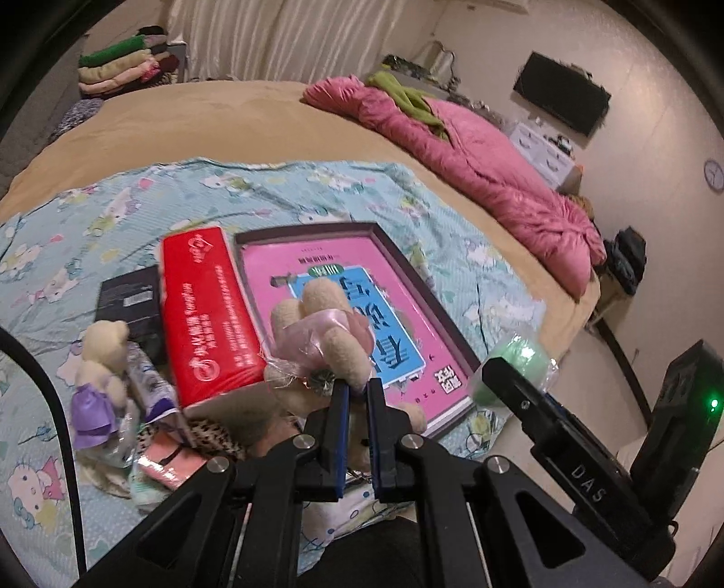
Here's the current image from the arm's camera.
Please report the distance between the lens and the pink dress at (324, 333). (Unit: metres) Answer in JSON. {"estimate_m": 0.118}
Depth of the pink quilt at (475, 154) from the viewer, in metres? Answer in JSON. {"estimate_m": 0.770}
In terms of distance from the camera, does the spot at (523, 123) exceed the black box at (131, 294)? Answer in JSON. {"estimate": true}
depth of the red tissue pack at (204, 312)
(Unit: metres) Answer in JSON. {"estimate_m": 0.187}
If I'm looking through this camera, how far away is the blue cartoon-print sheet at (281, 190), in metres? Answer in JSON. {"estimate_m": 0.457}
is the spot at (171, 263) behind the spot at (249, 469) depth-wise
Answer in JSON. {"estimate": true}
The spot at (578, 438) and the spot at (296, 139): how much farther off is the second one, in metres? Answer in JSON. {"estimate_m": 0.545}
